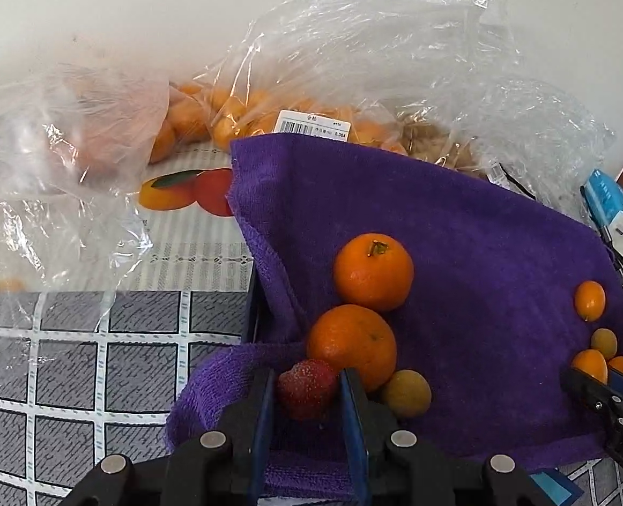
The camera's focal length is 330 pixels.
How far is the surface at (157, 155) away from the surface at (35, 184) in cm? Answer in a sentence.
From the surface at (157, 155) to the surface at (35, 184) it is 10.3 centimeters.
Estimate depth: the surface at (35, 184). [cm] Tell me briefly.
The surface at (35, 184) is at a depth of 14.7 centimeters.
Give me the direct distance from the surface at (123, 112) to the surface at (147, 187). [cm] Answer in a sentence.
The vector from the surface at (123, 112) to the surface at (147, 187) has a length of 5.9 centimeters.
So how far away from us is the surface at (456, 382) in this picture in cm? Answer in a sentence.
As far as I can tell, the surface at (456, 382) is 15.6 centimeters from the camera.
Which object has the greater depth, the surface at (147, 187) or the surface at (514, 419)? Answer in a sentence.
Of the pair the surface at (147, 187) and the surface at (514, 419), the one farther out is the surface at (147, 187).
